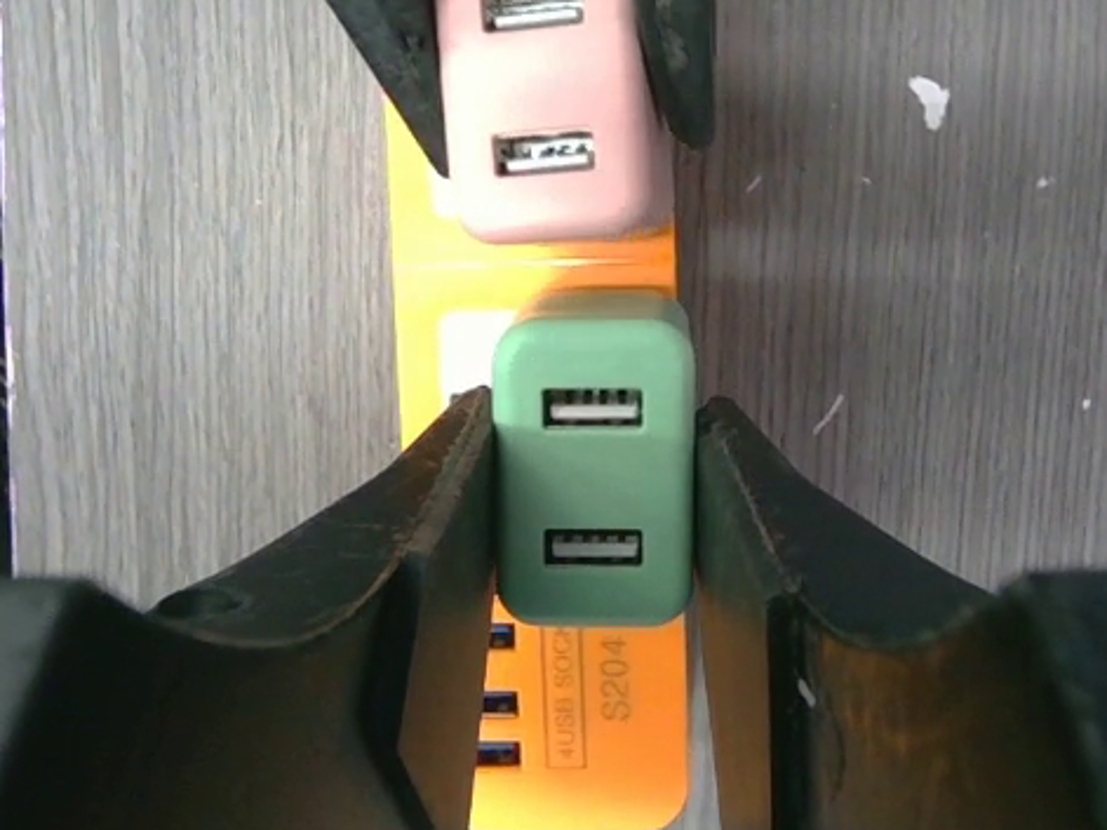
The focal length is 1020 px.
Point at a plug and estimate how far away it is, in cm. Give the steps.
Pixel: (560, 151)
Endpoints: (442, 96), (645, 70)
Size in pixels = sqrt((645 - 442)^2 + (96 - 70)^2) = 205 px
Actual size: about 2.5 cm
Distance from the camera = focal length * actual size / size in pixels = 1020 * 2.5 / 205 = 12.4 cm
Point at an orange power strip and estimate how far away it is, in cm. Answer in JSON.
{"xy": [579, 774], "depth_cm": 17.8}
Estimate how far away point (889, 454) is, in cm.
20.5
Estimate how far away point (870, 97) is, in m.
0.197
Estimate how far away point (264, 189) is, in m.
0.209
